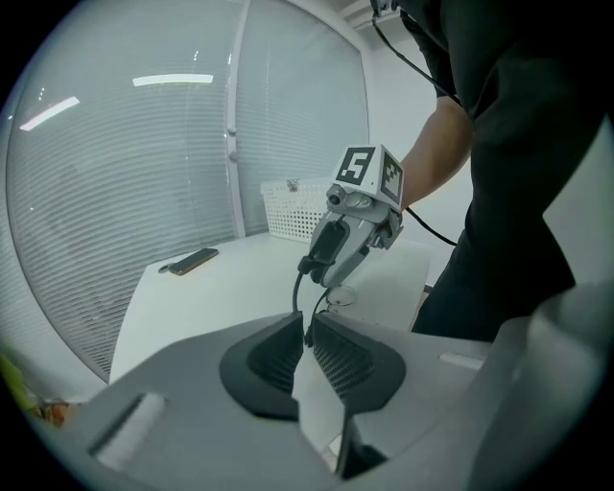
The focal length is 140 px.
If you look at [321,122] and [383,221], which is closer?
[383,221]

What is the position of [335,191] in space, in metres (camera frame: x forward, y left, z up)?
(0.193, -0.038, 0.073)

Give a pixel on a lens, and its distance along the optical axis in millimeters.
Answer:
(339, 297), 242 millimeters

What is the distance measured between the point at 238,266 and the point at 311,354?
29.5 cm

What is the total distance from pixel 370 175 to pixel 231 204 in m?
0.554

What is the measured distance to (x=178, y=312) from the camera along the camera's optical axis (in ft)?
0.659

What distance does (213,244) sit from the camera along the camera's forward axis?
0.536m

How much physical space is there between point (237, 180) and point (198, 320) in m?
0.513

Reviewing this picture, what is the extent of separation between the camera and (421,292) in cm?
23.0

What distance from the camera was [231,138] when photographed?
0.452 metres

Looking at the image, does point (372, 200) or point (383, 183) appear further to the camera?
point (372, 200)

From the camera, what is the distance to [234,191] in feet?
1.723

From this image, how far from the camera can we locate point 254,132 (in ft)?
1.669

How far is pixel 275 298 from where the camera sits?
24.8cm

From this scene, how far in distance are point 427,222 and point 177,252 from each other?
5.112 feet

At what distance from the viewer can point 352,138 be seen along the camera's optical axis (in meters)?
0.911

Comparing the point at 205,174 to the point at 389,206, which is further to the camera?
the point at 205,174

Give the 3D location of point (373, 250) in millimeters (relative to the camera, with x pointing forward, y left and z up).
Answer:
(412, -198, -21)
